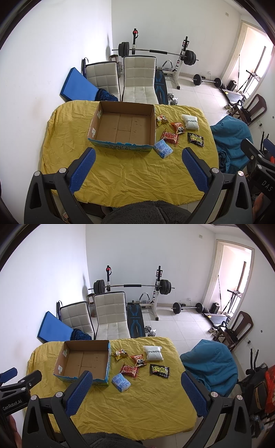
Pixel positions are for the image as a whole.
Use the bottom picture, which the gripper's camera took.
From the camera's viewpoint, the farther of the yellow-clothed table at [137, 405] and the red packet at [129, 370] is the red packet.
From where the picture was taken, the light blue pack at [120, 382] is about 535mm away.
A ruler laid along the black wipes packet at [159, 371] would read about 125mm.
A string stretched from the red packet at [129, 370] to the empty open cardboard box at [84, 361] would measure 303mm.
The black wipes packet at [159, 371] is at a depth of 605mm.
